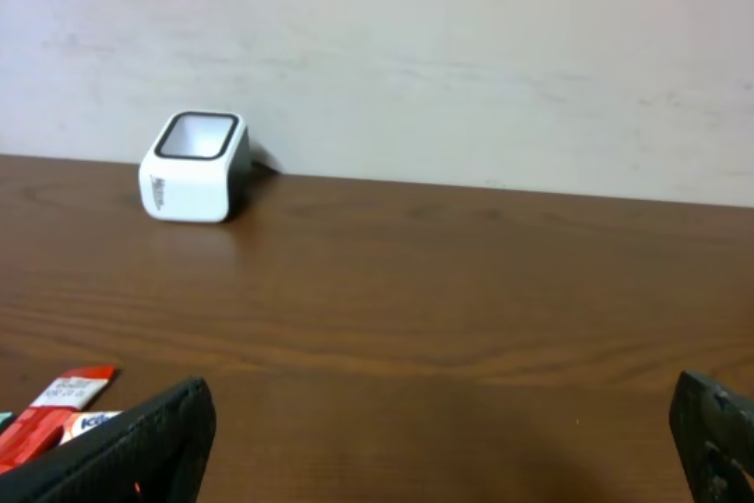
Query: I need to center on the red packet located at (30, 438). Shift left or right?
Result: The answer is left.
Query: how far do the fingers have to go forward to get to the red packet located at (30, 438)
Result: 0.108 meters from the fingertips.
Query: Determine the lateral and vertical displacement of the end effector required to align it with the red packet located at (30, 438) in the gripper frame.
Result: It's 0.223 meters left and 0.125 meters down in the gripper's frame.
